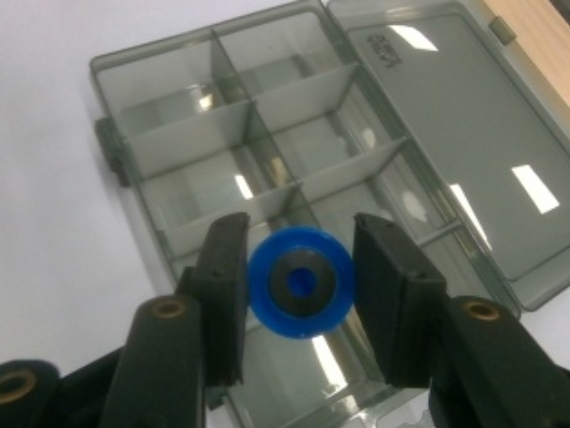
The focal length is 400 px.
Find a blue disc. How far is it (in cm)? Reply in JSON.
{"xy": [300, 263], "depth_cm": 8.8}
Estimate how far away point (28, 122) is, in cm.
21.9
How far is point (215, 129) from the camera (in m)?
0.201
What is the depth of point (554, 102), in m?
0.255
